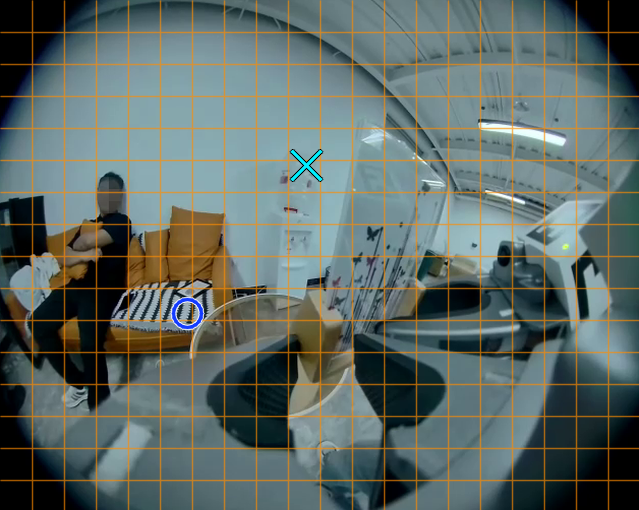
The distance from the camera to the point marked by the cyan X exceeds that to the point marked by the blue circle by 40.8 centimeters.
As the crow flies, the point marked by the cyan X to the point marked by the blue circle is 114.9 centimeters.
